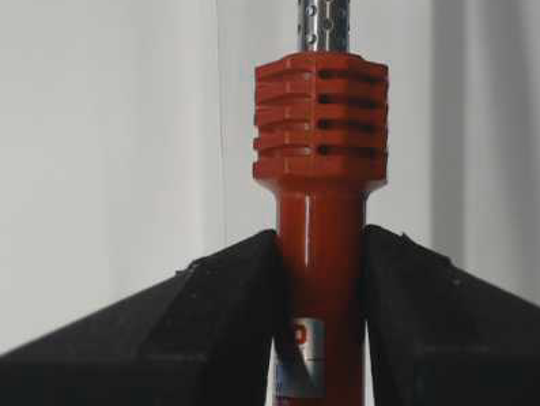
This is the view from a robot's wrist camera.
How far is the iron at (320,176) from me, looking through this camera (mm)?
It's 148 millimetres away.

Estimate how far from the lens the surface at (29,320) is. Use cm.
Around 26.0 centimetres.

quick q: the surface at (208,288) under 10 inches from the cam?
yes

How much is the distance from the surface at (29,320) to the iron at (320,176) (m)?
Straight line: 0.142 metres.

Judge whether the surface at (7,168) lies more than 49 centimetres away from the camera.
no

